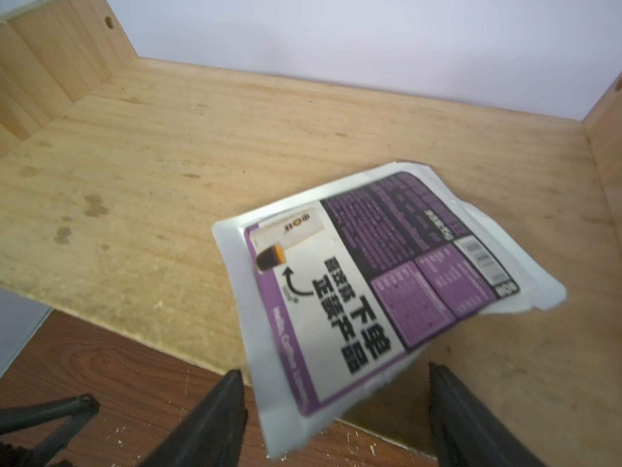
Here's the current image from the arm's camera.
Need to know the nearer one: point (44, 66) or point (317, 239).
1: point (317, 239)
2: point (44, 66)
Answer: 1
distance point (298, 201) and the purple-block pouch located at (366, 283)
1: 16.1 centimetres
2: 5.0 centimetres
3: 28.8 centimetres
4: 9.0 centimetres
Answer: 2
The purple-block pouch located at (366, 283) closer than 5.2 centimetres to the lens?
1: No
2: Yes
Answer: 1
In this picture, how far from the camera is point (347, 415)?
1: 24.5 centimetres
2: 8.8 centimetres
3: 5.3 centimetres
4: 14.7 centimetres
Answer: 2
